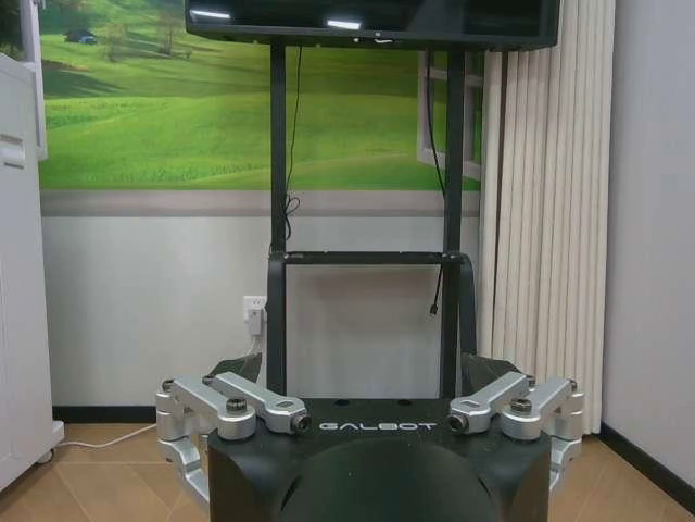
[request] From the camera's point of view, is pixel 678,53 or pixel 117,259 farther away?
[reply] Pixel 117,259
[request] What's the as-the-crow-flies distance from pixel 451,109 to pixel 353,339?
[reply] 0.77 metres
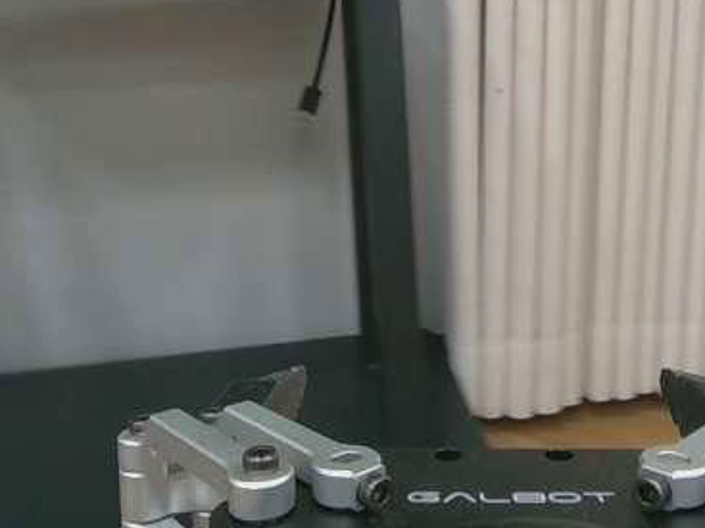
[request] From the camera's point of view, is pixel 684,50 or pixel 340,54 farther away?
[reply] Pixel 340,54
[request] What's the as-the-crow-flies distance from pixel 340,54 to pixel 684,50?
[reply] 0.40 metres
